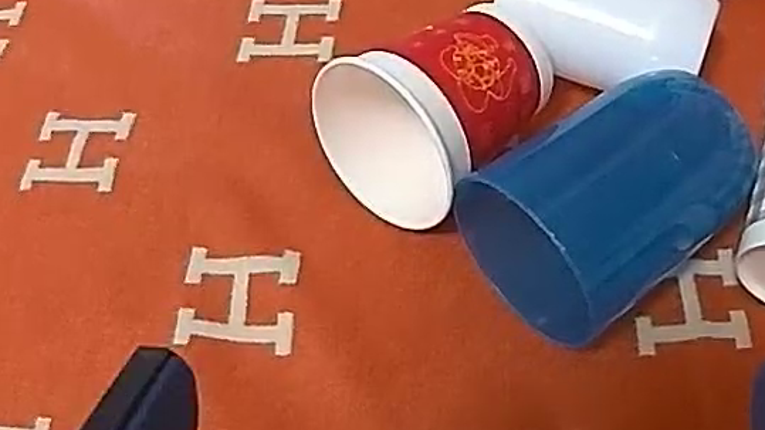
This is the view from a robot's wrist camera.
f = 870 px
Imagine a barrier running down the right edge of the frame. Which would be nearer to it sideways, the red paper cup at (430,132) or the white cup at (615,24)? the white cup
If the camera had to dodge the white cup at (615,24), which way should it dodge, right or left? left
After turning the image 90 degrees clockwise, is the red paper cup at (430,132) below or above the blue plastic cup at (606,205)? above
